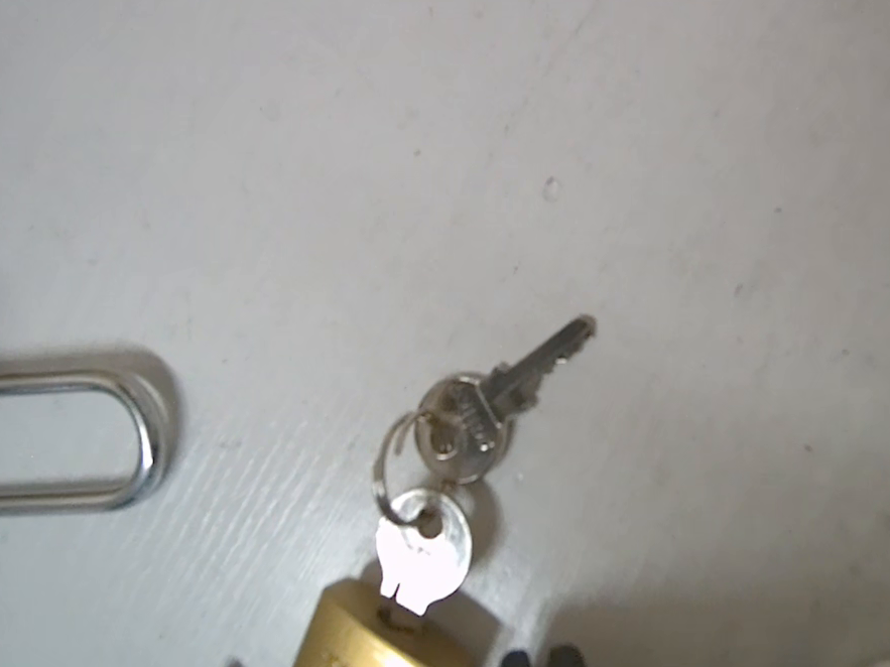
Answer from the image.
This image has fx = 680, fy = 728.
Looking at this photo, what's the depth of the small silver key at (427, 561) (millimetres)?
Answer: 102
